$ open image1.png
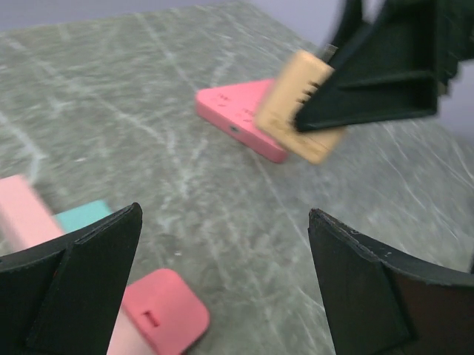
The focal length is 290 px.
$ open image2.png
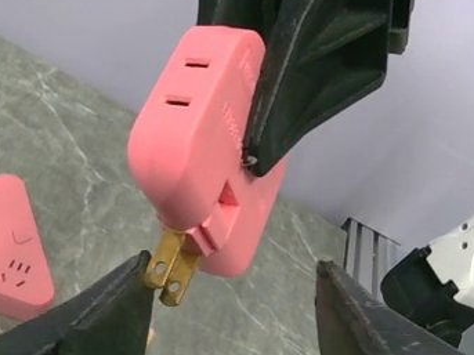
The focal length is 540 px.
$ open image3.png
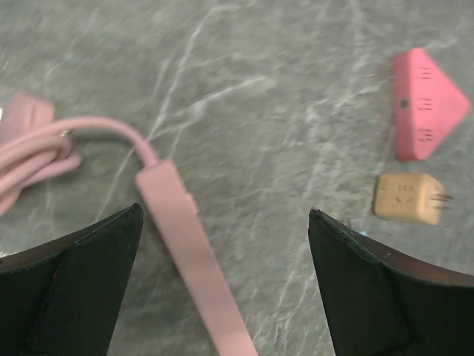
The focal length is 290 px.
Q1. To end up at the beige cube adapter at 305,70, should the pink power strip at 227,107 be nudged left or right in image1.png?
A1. Right

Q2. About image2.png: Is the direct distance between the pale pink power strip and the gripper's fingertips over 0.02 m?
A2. Yes

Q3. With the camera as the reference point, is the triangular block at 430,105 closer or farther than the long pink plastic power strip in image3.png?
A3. Farther

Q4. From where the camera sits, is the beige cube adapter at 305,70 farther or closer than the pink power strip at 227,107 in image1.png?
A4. Closer

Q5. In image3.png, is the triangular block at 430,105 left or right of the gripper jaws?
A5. Right

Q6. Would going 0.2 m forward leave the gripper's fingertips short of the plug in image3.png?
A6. No

